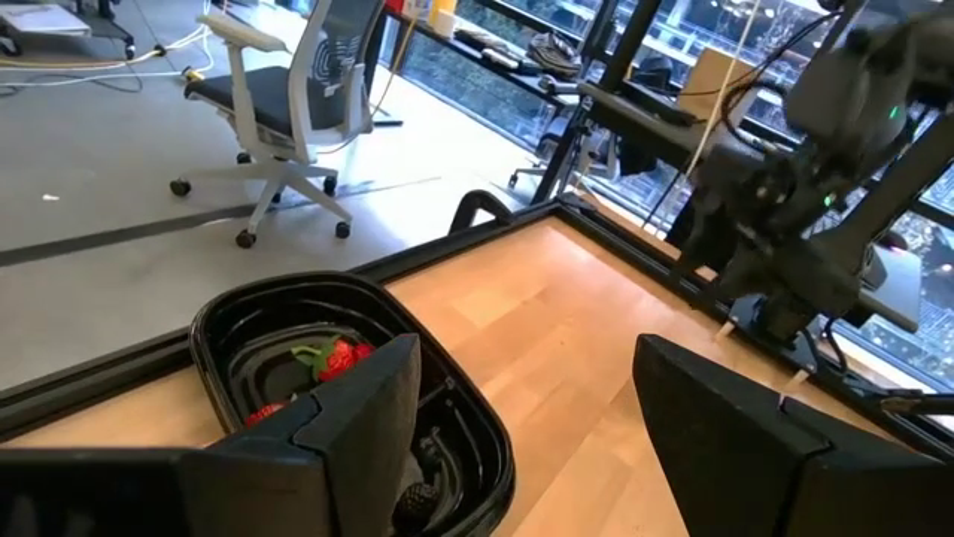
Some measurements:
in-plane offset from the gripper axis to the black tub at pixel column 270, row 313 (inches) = 7 to the left / 4 down
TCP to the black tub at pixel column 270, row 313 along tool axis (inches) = 9
